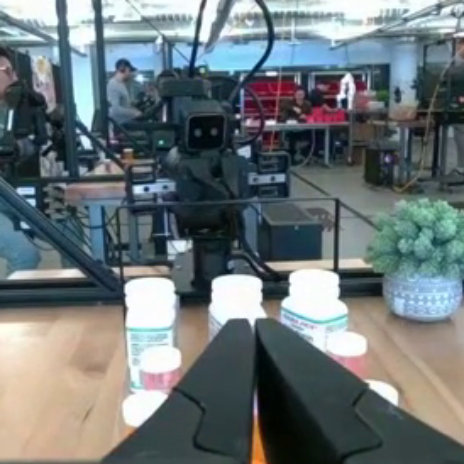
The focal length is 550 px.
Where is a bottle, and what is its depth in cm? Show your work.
Location: (310, 310)
Opposite edges: (287, 299), (348, 318)
Span in pixels = sqrt((348 - 287)**2 + (318 - 299)**2) = 64 px
True span ~ 5.1 cm
Distance from the camera = focal length * true span / span in pixels = 550 * 5.1 / 64 = 43.8 cm
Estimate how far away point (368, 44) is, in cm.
512.5
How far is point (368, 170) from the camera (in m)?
5.231
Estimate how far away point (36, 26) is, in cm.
421.4
